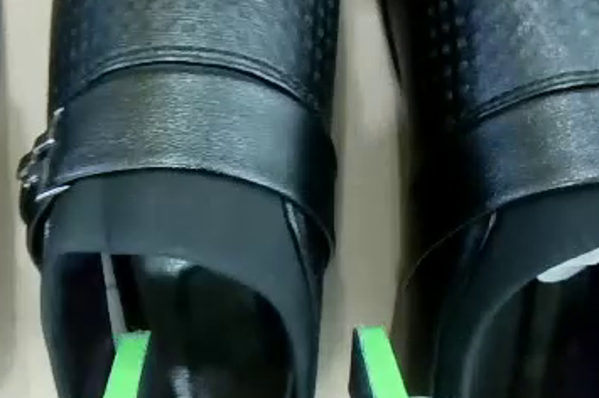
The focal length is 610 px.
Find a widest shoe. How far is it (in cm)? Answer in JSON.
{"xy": [181, 172], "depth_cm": 11.7}
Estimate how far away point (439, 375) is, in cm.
14.1
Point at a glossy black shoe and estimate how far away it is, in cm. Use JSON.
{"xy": [547, 201], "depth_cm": 11.8}
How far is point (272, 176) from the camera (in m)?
0.122
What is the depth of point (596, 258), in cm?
14.6
